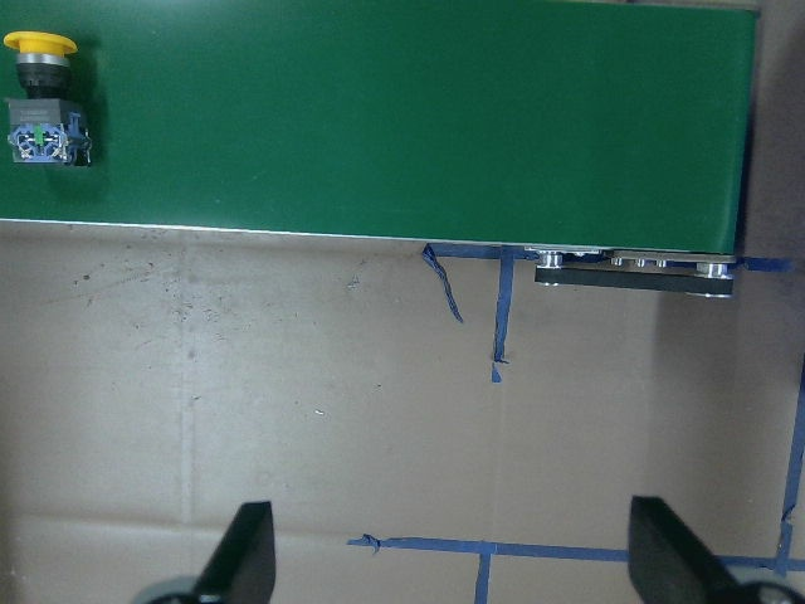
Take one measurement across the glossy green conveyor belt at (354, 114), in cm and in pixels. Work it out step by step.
Physical size ≈ 42.6 cm
Edge pixels: (82, 102), (745, 132)
Apparent size = √((745 − 82)² + (132 − 102)²) = 664 px
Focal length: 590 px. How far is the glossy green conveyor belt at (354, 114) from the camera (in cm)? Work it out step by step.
Depth = focal length × physical size / apparent size = 590 × 42.6 / 664 = 37.9 cm
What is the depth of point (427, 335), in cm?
45.9
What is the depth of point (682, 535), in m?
0.123
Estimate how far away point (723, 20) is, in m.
0.360
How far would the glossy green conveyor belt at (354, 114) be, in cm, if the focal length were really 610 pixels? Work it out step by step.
Depth = focal length × physical size / apparent size = 610 × 42.6 / 664 = 39.1 cm
